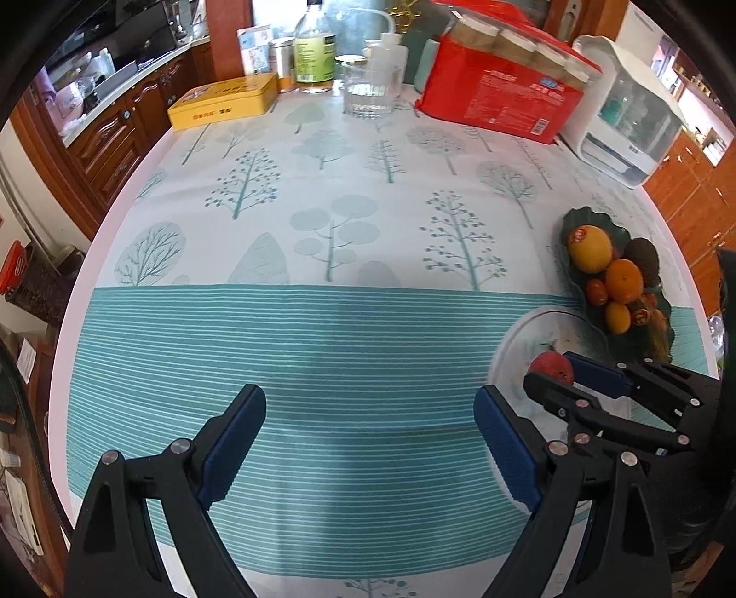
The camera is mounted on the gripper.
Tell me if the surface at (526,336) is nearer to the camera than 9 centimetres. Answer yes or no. No
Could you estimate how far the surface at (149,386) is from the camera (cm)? Its depth is about 17.8 centimetres.
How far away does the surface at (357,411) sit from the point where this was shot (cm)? Maybe 18.9 centimetres.
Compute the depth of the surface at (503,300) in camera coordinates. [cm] It's roughly 23.6 centimetres from the lens.
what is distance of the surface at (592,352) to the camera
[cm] I'd say 22.1 centimetres.
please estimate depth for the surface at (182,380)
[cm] It's roughly 18.4 centimetres from the lens.
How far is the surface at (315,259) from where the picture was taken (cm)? The camera is 23.7 centimetres from the surface at (315,259).
